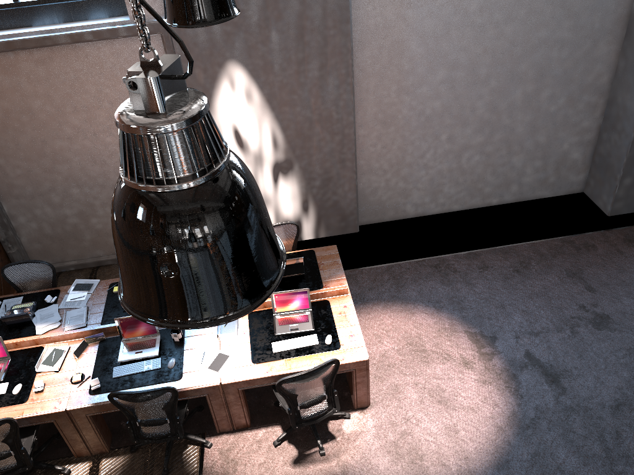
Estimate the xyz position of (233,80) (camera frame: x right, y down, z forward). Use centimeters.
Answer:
(-93, -174, 607)

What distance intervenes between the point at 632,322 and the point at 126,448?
553 centimetres

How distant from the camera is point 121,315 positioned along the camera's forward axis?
574 cm

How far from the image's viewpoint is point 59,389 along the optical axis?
5.03 meters

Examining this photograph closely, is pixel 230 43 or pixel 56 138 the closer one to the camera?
pixel 230 43

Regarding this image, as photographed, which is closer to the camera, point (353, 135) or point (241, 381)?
point (241, 381)

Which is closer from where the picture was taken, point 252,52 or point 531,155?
point 252,52

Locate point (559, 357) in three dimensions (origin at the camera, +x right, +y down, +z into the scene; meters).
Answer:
(2.56, 1.27, 5.80)

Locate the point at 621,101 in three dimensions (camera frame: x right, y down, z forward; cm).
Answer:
(391, -175, 704)

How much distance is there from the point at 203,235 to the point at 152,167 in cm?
18

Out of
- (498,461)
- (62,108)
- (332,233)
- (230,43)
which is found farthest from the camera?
(332,233)

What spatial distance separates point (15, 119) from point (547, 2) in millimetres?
6304

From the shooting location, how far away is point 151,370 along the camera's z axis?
512cm

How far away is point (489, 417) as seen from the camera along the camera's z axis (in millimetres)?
5307

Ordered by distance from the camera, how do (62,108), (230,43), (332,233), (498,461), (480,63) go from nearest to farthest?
1. (498,461)
2. (230,43)
3. (62,108)
4. (480,63)
5. (332,233)

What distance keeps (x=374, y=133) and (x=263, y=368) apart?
349 centimetres

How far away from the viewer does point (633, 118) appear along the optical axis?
6.86m

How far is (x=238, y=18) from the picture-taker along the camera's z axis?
18.7 feet

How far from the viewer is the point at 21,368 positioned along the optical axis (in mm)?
5257

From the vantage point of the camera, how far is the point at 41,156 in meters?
6.61

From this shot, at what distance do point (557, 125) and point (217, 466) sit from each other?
6.02m

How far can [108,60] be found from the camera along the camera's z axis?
6060mm

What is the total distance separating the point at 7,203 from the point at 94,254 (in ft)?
4.08
